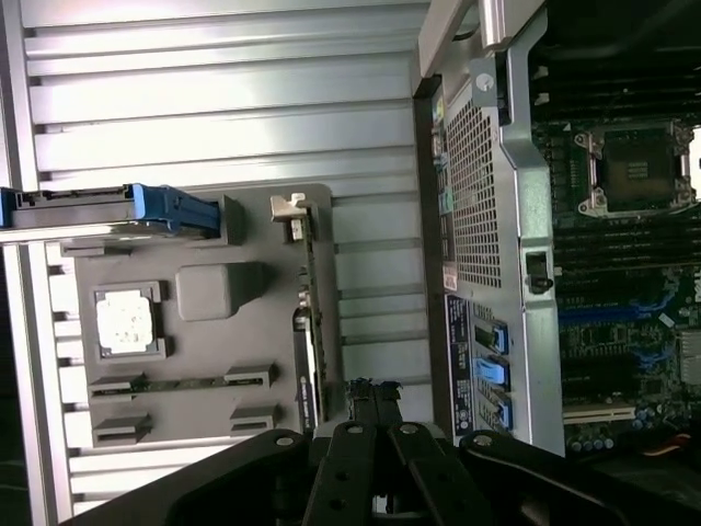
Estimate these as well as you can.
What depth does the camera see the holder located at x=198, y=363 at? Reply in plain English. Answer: From the lens, the holder located at x=198, y=363 is about 14.3 inches away.
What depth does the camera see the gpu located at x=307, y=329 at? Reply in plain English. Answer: From the lens, the gpu located at x=307, y=329 is about 11.4 inches away.
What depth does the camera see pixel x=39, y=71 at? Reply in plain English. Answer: From the lens, pixel x=39, y=71 is about 14.2 inches away.
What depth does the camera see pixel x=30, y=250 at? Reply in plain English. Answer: From the lens, pixel x=30, y=250 is about 14.4 inches away.
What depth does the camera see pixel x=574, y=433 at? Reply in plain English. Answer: From the lens, pixel x=574, y=433 is about 14.0 inches away.
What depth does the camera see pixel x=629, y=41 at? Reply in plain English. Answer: From the lens, pixel x=629, y=41 is about 12.8 inches away.
